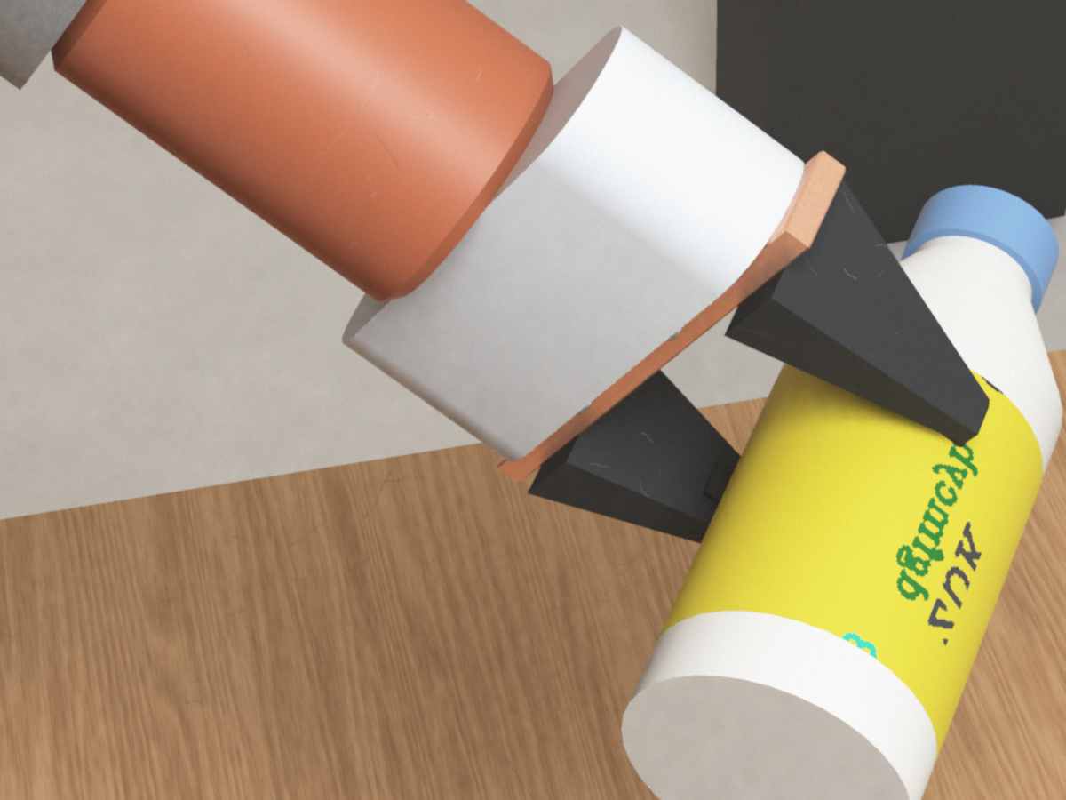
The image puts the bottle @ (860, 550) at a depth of 59 centimeters.
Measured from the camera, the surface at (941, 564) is 59 centimeters away.
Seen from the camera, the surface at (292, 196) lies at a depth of 59 centimeters.
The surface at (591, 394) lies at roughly 61 centimeters from the camera.
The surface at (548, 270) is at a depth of 59 centimeters.
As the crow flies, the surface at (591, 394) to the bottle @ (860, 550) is 6 centimeters.
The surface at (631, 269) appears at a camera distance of 58 centimeters.
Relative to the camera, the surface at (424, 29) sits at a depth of 58 centimeters.
